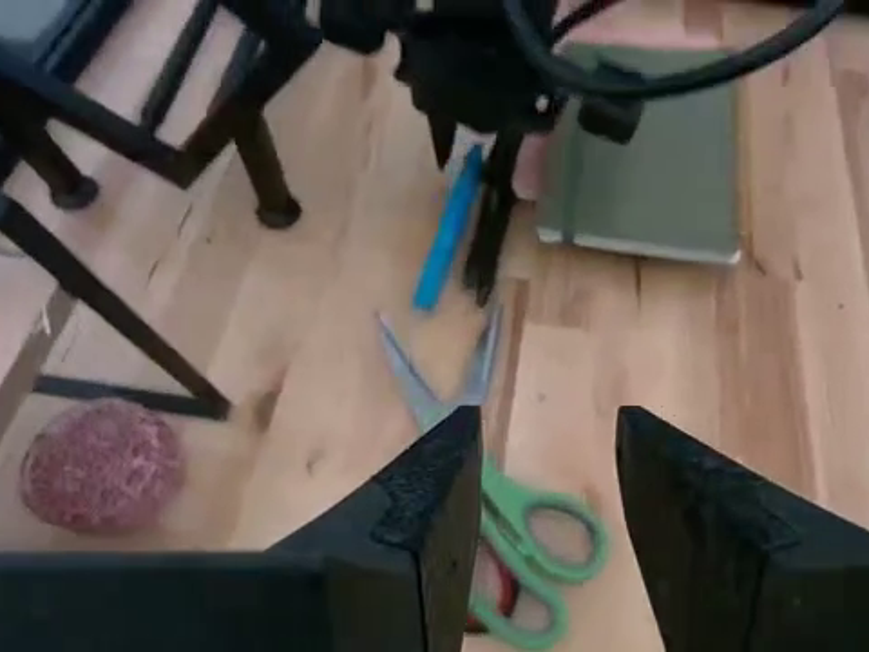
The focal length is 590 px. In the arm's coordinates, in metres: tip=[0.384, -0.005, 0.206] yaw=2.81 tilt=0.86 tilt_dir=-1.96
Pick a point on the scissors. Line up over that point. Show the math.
Scissors: at (495, 475)
Going straight down, the gripper lands at: (497, 575)
Gap right in the image ≈ -0.002 m
Gap up in the image ≈ 0.047 m
Image right, in the arm's axes = (cos(yaw), sin(yaw)) = (cos(2.81), sin(2.81)) = (-0.946, 0.326)
Image up, in the arm's axes = (-sin(yaw), cos(yaw)) = (-0.326, -0.946)
Move = gap right × image right + gap up × image up = -0.002 × (-0.946, 0.326) + 0.047 × (-0.326, -0.946) = (-0.013, -0.045) m
Goal = tip + move = (0.384, -0.005) + (-0.013, -0.045) = (0.371, -0.050) m
Distance to move = √((-0.013)² + (-0.045)²) = 0.047 m
Lined up before the move (within 0.02 m)? 0.047 ≥ 0.02, so no
